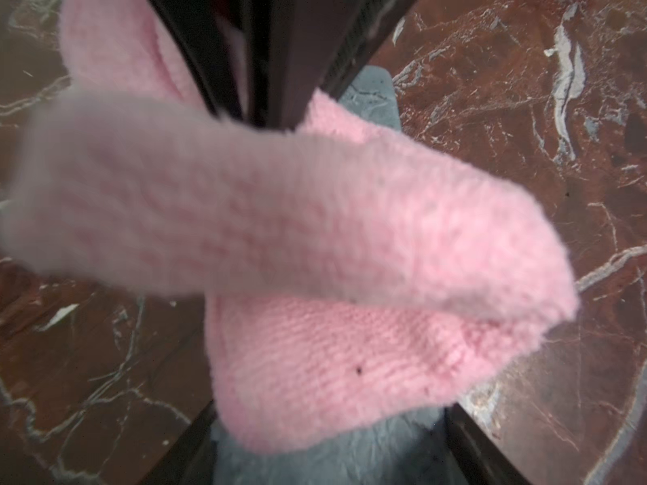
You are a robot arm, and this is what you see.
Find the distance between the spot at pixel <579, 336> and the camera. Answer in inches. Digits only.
4.6
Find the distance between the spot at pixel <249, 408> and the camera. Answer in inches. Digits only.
2.3
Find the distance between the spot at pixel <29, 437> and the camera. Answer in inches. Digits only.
4.3
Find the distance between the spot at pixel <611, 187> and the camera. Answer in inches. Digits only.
5.5
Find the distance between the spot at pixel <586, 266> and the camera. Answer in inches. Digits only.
5.0
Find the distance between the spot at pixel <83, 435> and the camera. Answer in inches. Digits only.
4.2
